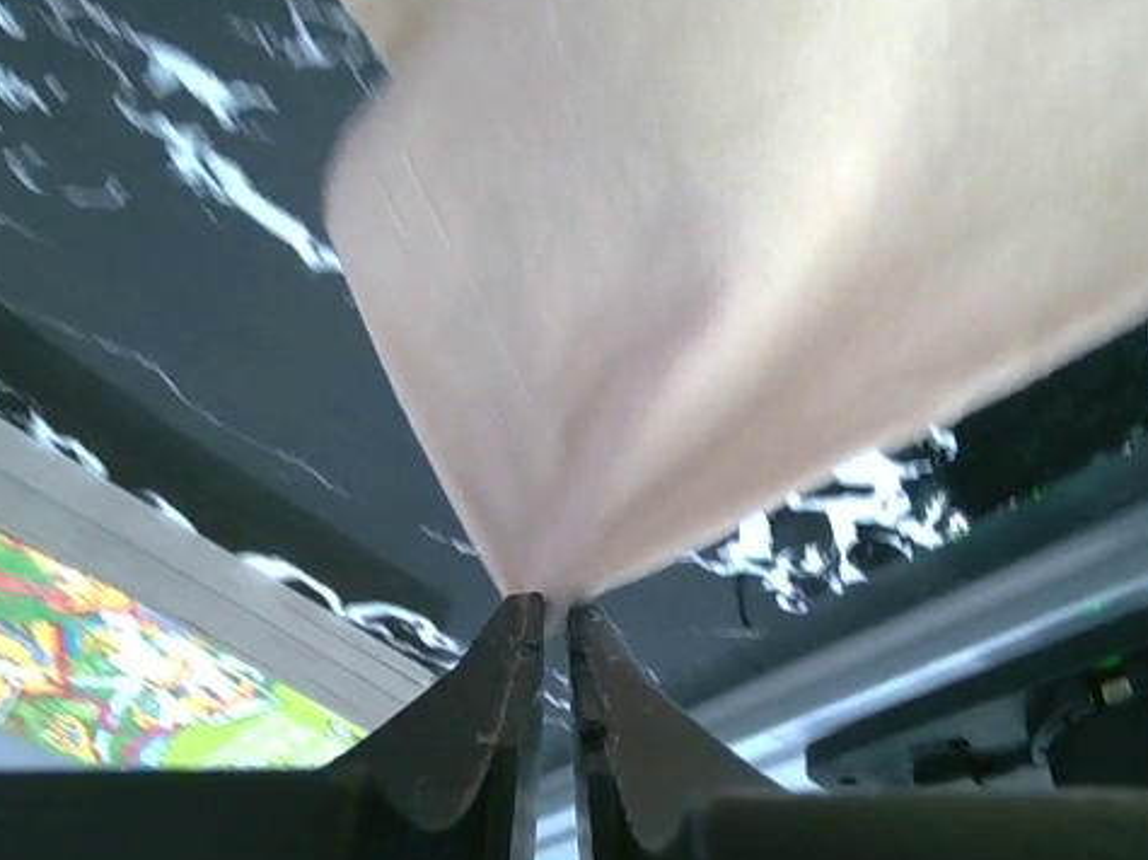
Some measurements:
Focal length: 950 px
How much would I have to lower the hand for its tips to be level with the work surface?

7.3 centimeters

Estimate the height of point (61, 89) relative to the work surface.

0.0 centimeters

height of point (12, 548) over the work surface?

2.8 centimeters

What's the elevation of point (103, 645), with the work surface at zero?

2.7 centimeters

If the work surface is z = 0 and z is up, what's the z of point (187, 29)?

0.0 centimeters

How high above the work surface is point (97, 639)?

2.7 centimeters

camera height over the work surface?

15.9 centimeters

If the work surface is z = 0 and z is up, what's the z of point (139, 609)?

2.8 centimeters

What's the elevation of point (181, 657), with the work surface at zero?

2.8 centimeters

